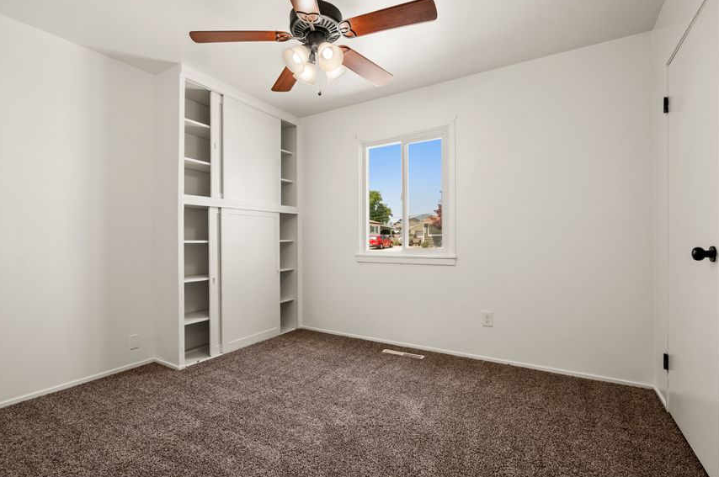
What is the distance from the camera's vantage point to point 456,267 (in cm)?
318

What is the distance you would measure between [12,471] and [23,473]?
2.5 inches

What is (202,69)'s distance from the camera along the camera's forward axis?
2.93 m

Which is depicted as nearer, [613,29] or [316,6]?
[316,6]

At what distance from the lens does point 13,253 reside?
7.22 ft

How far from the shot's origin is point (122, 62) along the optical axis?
2.80 m

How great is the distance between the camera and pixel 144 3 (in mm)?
2079

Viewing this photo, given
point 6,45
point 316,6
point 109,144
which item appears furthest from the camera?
point 109,144

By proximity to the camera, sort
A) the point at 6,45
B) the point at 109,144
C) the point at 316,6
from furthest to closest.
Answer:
the point at 109,144 → the point at 6,45 → the point at 316,6

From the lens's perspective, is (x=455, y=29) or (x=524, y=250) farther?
(x=524, y=250)

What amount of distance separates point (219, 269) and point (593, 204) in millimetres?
3028

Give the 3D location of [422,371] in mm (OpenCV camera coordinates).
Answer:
(477, 1024, 2791)

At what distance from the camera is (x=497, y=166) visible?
299 cm

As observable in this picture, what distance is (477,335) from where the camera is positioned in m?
3.09

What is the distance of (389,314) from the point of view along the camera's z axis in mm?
3538

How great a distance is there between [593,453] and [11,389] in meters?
3.32

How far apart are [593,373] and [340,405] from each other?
186cm

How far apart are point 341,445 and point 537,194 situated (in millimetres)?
2275

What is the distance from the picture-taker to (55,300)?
241 cm

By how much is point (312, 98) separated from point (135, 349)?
276 centimetres

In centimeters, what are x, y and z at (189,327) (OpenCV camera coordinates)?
(-164, 86, 339)

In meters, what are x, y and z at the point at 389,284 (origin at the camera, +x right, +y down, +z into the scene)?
(0.29, 0.45, 3.54)

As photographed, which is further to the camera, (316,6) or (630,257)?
(630,257)
